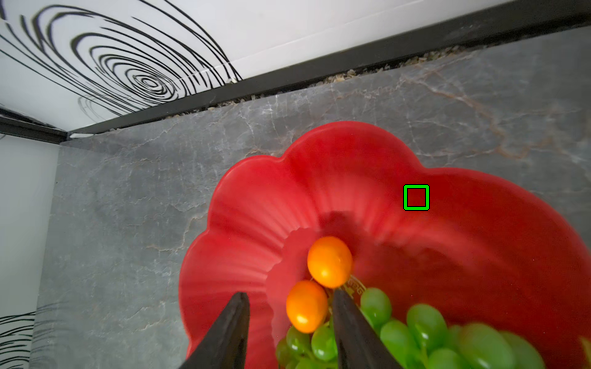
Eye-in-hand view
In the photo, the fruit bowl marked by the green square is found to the right of the gripper.
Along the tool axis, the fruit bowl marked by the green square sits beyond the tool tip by 4.3 cm.
